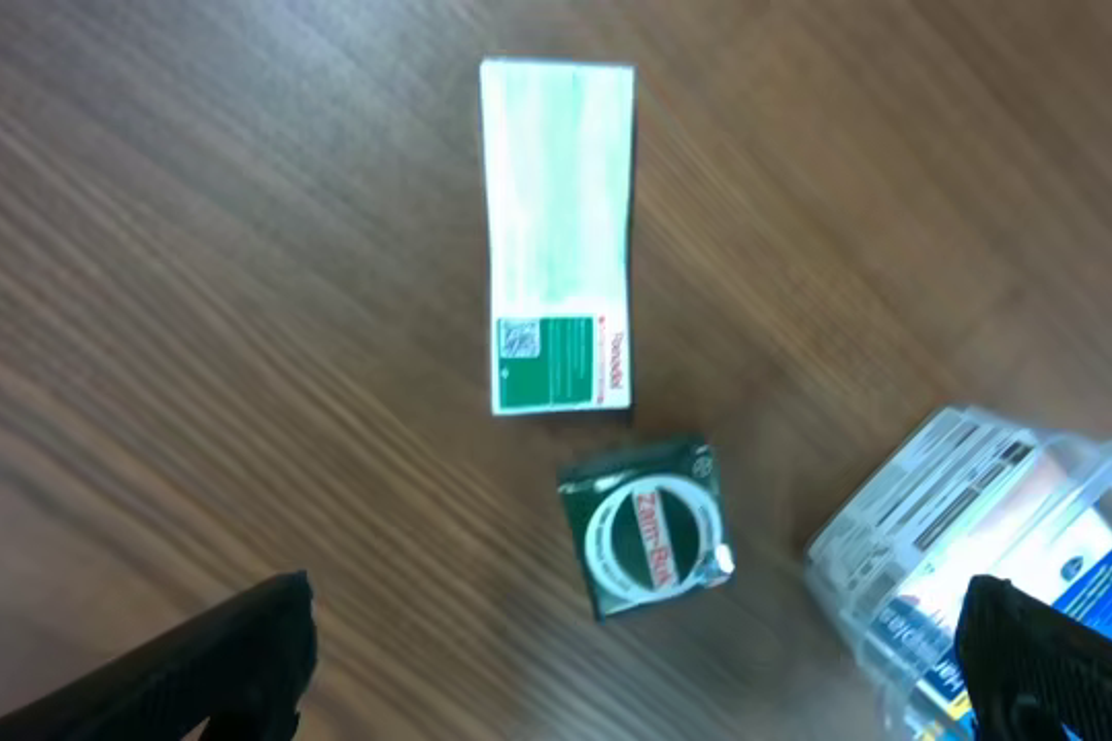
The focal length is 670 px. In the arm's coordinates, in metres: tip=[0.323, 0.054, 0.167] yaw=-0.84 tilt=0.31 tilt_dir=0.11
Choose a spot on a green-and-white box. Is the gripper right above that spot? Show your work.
Green-and-white box: at (559, 106)
Where the gripper would land: (561, 379)
Gap right in the picture: about 0.001 m
Gap up in the picture: about 0.094 m
Picture right, in the arm's axes = (cos(yaw), sin(yaw)) = (cos(-0.84), sin(-0.84)) = (0.667, -0.745)
Picture up, in the arm's axes = (-sin(yaw), cos(yaw)) = (0.745, 0.667)
Move = gap right * picture right + gap up * picture up = 0.001 * (0.667, -0.745) + 0.094 * (0.745, 0.667) = (0.071, 0.062) m
Target = tip + move = (0.323, 0.054) + (0.071, 0.062) = (0.394, 0.116) m
Distance to move = sqrt(0.071^2 + 0.062^2) = 0.094 m
Lined up (within 0.02 m)? 0.094 >= 0.02, so no
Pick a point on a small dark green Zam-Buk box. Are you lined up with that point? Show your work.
Small dark green Zam-Buk box: at (641, 495)
Where the gripper would land: (561, 379)
Gap right in the picture: about 0.031 m
Gap up in the picture: about -0.046 m
Picture right, in the arm's axes = (cos(yaw), sin(yaw)) = (cos(-0.84), sin(-0.84)) = (0.667, -0.745)
Picture up, in the arm's axes = (-sin(yaw), cos(yaw)) = (0.745, 0.667)
Move = gap right * picture right + gap up * picture up = 0.031 * (0.667, -0.745) + (-0.046) * (0.745, 0.667) = (-0.014, -0.054) m
Target = tip + move = (0.323, 0.054) + (-0.014, -0.054) = (0.309, 0.000) m
Distance to move = sqrt((-0.014)^2 + (-0.054)^2) = 0.056 m
Lined up (within 0.02 m)? 0.056 >= 0.02, so no
